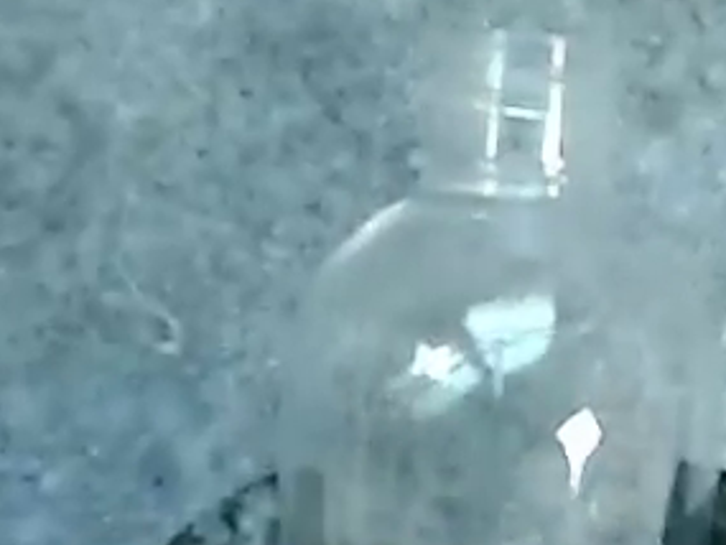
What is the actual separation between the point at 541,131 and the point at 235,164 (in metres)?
0.038

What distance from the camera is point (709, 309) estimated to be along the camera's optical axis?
0.148 metres

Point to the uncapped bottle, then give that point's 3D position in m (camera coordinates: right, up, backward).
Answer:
(492,370), at (0.015, -0.012, -0.134)

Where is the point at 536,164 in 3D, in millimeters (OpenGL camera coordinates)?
(21, 13, -139)

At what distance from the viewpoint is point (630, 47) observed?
146 millimetres

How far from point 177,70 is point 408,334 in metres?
0.044

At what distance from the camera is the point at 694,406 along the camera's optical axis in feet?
0.477

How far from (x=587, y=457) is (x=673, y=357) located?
20mm

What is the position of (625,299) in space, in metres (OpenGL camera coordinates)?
(0.032, -0.003, -0.139)

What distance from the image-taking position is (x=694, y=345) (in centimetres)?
14.6

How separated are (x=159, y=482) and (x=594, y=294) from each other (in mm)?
60

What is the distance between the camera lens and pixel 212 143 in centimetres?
14.6

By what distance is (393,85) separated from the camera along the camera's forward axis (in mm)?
146

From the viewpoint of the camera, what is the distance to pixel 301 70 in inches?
5.75

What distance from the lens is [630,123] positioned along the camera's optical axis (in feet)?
0.480
